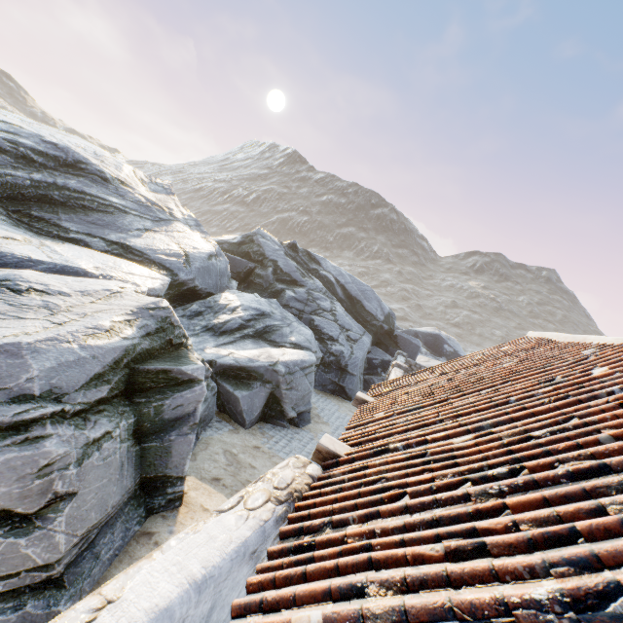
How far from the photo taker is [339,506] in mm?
2684

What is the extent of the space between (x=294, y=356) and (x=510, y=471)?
9.89m

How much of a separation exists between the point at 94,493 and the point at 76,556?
0.79 meters

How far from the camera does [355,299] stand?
22547 mm

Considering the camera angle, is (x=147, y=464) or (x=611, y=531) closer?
(x=611, y=531)

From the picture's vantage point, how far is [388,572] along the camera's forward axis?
173 centimetres

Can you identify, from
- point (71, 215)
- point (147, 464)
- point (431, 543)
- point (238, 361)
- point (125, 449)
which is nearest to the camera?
point (431, 543)

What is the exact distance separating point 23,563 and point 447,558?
4.61 metres

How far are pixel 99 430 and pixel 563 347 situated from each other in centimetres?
758

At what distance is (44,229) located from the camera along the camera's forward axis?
32.9 ft

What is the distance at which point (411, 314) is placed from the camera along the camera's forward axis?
5956 centimetres

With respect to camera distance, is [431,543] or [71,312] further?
[71,312]

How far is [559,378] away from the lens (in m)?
3.95

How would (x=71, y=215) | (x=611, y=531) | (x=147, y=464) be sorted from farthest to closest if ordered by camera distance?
1. (x=71, y=215)
2. (x=147, y=464)
3. (x=611, y=531)

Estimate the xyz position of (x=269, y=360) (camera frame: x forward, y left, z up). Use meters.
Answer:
(10.79, 1.47, -1.70)

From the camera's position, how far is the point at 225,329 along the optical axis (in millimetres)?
12023

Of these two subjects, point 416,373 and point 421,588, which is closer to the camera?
point 421,588

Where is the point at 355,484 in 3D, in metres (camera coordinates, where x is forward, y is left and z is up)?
(3.01, -0.43, -1.67)

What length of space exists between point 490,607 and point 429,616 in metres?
0.27

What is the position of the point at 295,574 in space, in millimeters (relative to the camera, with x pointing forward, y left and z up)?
(2016, 104, -1704)

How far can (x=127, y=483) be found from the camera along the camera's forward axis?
16.5 ft

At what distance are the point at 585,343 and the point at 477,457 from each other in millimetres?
4176

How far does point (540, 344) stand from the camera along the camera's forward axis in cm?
640
